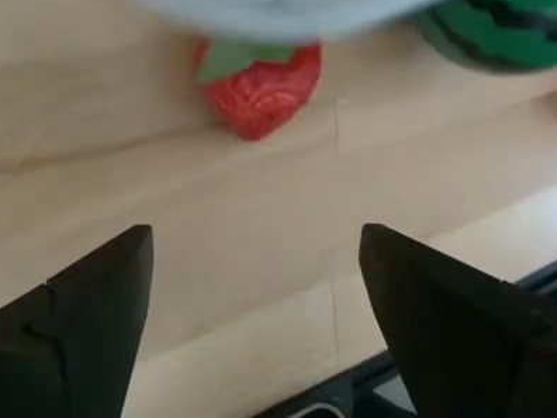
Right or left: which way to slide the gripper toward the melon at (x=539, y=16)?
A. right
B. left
A
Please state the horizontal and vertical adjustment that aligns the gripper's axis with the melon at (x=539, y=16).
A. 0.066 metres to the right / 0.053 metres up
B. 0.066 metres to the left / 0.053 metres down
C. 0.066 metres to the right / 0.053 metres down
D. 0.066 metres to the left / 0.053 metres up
A
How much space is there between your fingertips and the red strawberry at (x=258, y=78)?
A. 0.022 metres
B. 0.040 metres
B
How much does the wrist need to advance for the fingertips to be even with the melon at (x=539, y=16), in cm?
1.7 centimetres.
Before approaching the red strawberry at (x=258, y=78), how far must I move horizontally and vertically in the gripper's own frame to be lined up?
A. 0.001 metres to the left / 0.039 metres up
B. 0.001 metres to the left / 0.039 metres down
A
